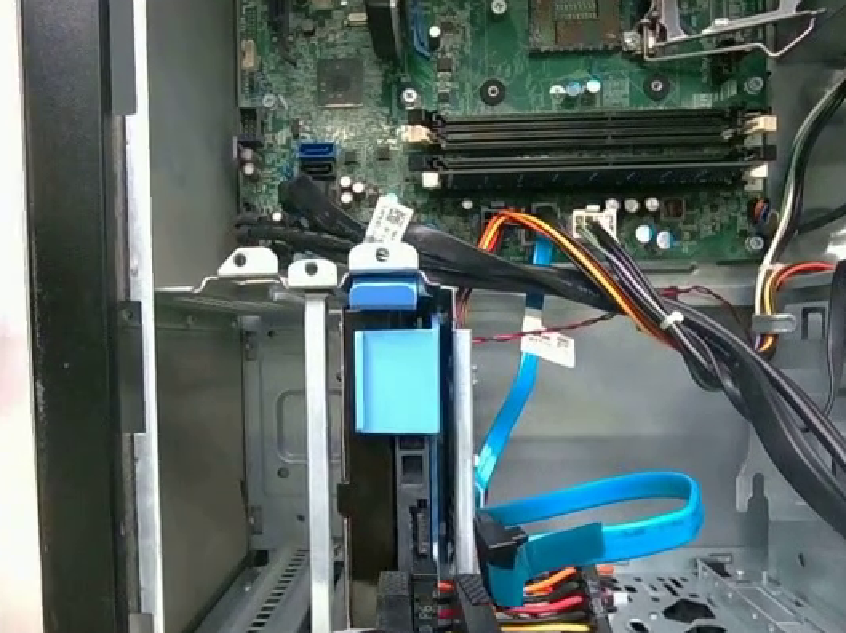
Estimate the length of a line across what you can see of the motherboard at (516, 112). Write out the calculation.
Real size ≈ 23.2 cm
Opposite edges: (242, 110), (760, 115)
Size in the image = √((760 − 242)² + (115 − 110)²) = 518 px
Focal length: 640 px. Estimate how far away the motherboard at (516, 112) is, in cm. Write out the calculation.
Distance = focal length × real size ÷ size in the image = 640 × 23.2 ÷ 518 = 28.7 cm
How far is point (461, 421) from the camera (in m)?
0.17
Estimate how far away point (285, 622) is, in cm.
21.9
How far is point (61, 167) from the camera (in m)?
0.14
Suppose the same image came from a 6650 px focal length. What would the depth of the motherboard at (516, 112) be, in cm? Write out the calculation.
Distance = focal length × real size ÷ size in the image = 6650 × 23.2 ÷ 518 = 297.8 cm
